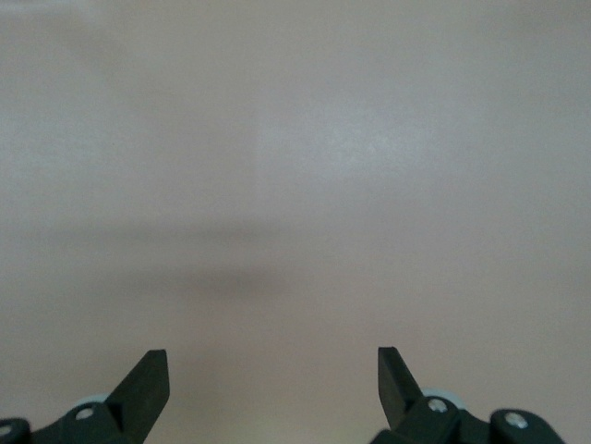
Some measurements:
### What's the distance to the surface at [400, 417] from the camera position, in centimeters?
About 12.3 centimeters.

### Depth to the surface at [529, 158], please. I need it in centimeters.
About 61.6 centimeters.

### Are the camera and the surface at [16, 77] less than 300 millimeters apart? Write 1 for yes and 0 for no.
0

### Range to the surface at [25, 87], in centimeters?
About 61.2 centimeters.

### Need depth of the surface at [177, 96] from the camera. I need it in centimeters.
About 61.1 centimeters.

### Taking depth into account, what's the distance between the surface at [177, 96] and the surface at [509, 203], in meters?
About 0.608 meters.

